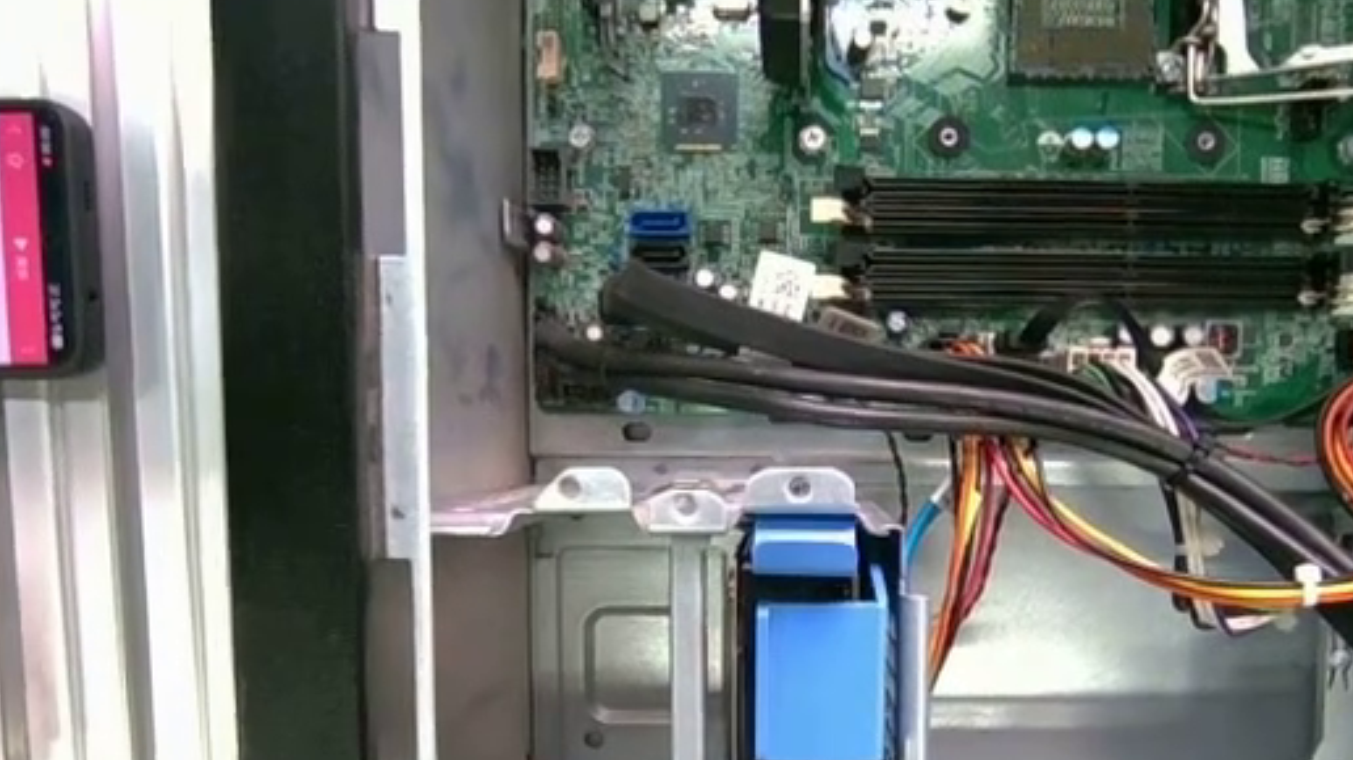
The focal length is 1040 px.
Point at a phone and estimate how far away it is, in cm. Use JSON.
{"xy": [35, 155], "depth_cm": 29.7}
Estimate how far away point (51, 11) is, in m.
0.31
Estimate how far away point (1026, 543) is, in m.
0.33
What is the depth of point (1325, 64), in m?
0.29
